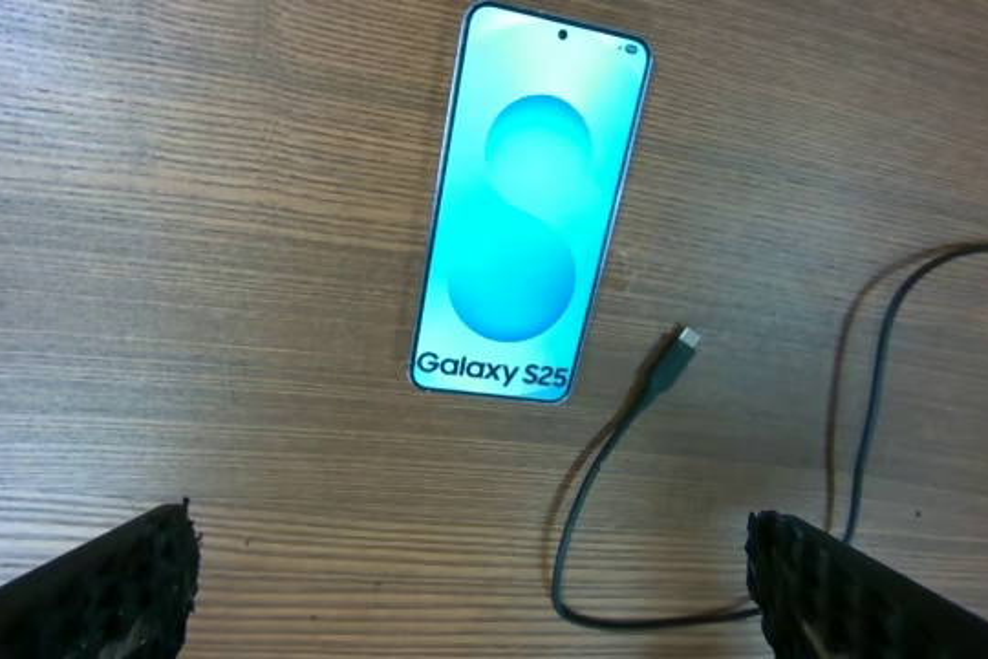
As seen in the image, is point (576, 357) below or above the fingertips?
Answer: above
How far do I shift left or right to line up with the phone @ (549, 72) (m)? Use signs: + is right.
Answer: 0.024
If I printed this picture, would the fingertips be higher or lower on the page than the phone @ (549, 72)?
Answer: lower
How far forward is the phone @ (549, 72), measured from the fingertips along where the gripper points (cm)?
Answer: 16.0
